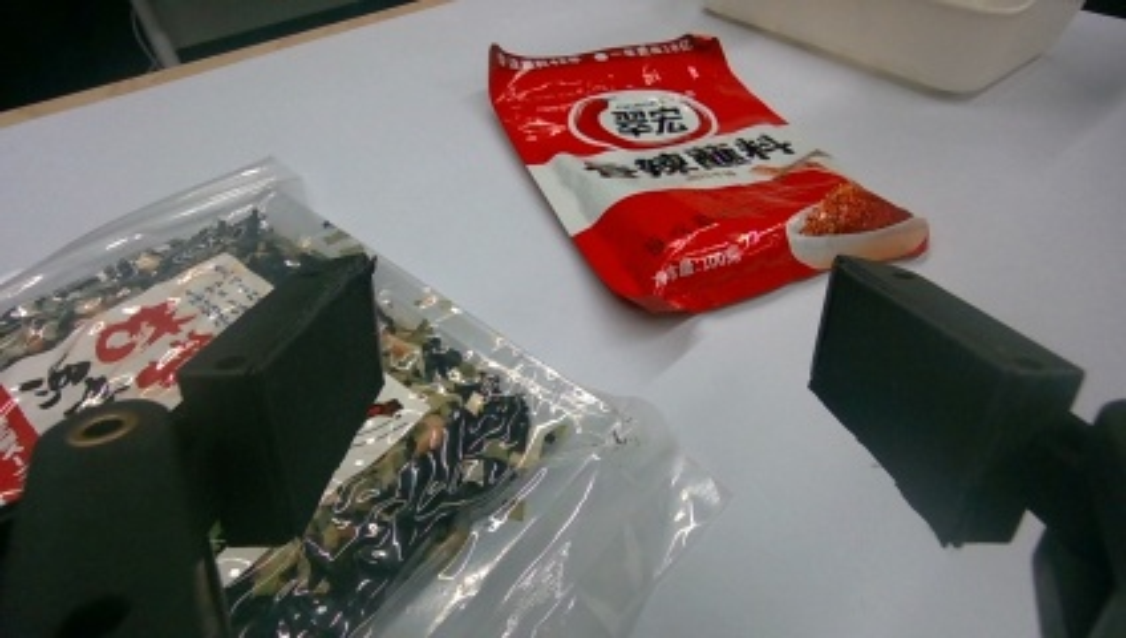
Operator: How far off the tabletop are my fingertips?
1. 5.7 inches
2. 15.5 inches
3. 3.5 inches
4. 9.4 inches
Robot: 3. 3.5 inches
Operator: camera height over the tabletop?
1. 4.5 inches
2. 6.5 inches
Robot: 2. 6.5 inches
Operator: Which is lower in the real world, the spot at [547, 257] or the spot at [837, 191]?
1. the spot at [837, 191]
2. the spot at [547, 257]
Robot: 2. the spot at [547, 257]
